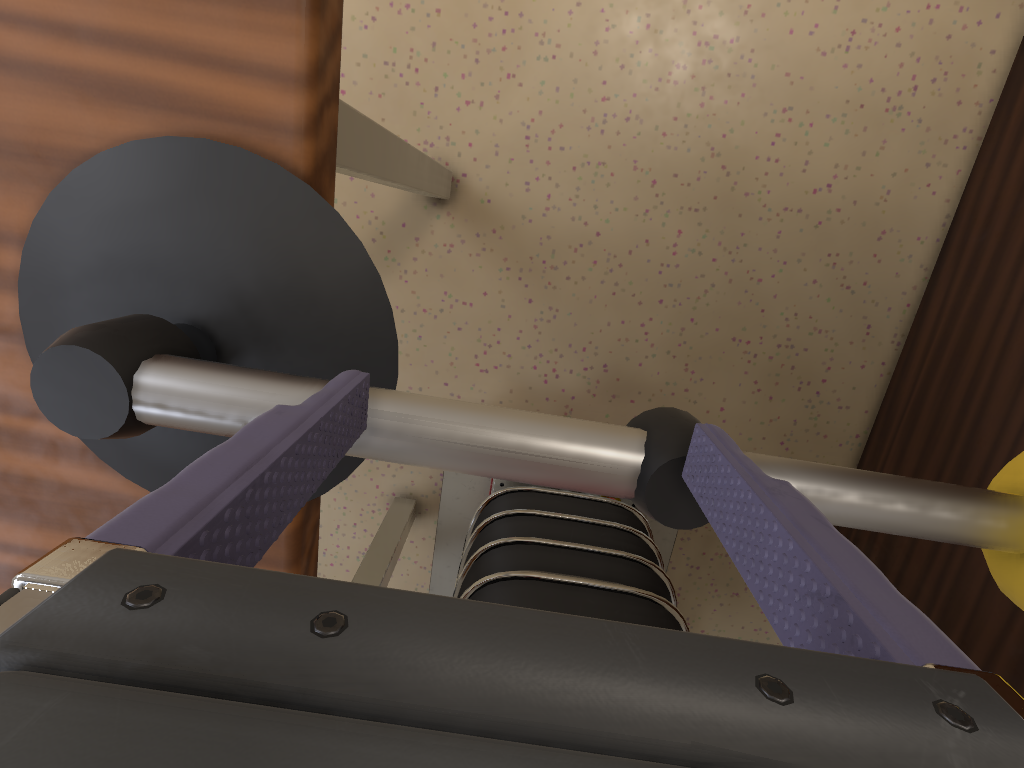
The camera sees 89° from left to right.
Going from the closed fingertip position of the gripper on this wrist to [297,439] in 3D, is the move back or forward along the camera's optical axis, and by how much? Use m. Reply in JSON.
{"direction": "back", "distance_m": 0.067}

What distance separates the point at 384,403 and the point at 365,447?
21 millimetres

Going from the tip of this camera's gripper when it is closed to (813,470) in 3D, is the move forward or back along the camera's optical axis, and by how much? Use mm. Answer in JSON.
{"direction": "forward", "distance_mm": 31}

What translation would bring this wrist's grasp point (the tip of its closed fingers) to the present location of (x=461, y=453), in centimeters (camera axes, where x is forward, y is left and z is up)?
(2.3, 2.9, -1.4)

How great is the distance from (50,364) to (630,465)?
257mm

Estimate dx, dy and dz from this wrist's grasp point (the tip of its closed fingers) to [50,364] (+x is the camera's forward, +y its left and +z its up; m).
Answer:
(0.018, 0.207, 0.025)

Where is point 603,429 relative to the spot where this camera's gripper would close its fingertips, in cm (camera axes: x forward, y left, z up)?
(3.1, -3.5, -0.4)

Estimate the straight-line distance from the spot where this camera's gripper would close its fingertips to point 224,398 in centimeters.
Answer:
13.6

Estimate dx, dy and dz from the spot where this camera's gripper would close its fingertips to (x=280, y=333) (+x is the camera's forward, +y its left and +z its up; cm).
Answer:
(8.7, 13.8, 4.5)

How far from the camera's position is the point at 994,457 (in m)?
0.861

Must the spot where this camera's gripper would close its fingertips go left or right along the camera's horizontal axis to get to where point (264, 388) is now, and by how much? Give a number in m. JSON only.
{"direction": "left", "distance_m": 0.118}

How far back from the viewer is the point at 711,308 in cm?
109.7

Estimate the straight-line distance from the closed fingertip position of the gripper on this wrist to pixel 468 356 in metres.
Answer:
0.951

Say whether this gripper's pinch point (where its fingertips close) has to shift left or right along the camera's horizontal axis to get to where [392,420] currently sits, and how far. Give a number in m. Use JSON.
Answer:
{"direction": "left", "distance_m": 0.060}

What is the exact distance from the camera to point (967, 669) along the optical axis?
0.090 m

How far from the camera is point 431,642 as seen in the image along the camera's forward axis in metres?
0.067

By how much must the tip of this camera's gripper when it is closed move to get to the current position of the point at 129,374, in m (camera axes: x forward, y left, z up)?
(0.021, 0.175, 0.021)

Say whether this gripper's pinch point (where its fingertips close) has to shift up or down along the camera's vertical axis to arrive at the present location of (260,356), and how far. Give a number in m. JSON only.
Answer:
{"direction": "up", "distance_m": 0.032}

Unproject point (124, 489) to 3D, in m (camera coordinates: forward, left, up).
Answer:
(0.361, 0.270, -0.074)
